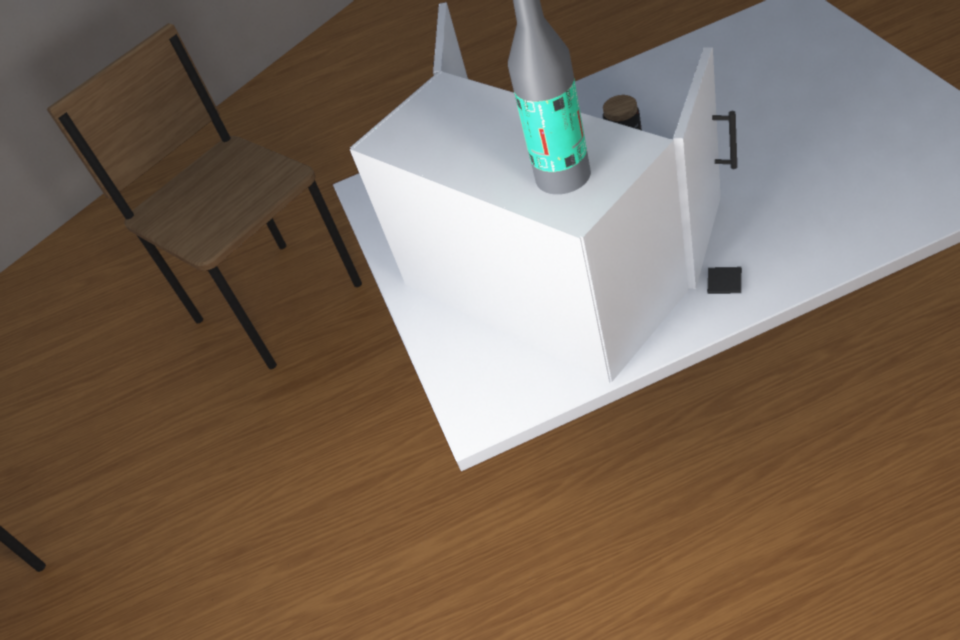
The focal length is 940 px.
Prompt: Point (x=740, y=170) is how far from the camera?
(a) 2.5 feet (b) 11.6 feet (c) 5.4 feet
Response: (c)

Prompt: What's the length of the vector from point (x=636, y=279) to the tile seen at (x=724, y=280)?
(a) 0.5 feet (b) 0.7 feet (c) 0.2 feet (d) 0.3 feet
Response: (b)

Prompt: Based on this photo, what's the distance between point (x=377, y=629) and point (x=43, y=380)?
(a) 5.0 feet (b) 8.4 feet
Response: (a)

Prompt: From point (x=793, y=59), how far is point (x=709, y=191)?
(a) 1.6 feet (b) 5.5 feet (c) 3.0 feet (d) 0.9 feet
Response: (a)

